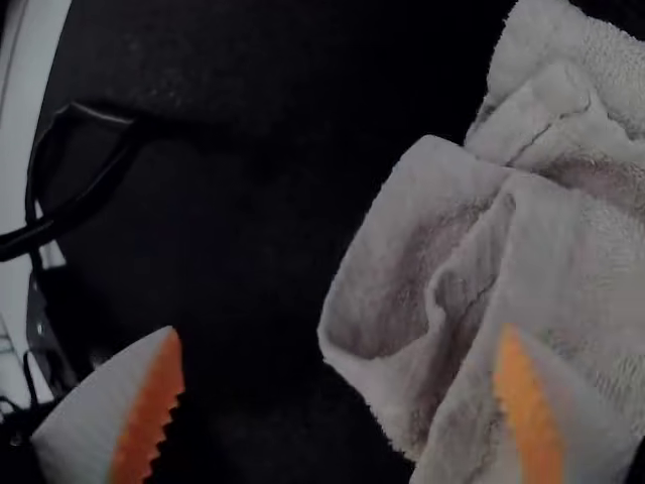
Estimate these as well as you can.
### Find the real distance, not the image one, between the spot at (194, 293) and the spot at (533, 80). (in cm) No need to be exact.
~23 cm

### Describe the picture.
A crumpled pale towel lies on a dark surface, with a black cable at the left and two gripper fingers with orange edges at the bottom.

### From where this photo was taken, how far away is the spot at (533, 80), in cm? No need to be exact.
It's roughly 12 cm from the lens.

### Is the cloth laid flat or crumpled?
The cloth is crumpled, with loose folds.

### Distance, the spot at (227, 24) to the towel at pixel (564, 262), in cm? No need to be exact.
Roughly 20 cm in a straight line.

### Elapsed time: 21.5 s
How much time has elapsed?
21.5 seconds

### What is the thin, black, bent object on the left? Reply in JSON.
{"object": "cable"}

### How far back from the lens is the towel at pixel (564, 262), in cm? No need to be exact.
Estimated at 12 cm.

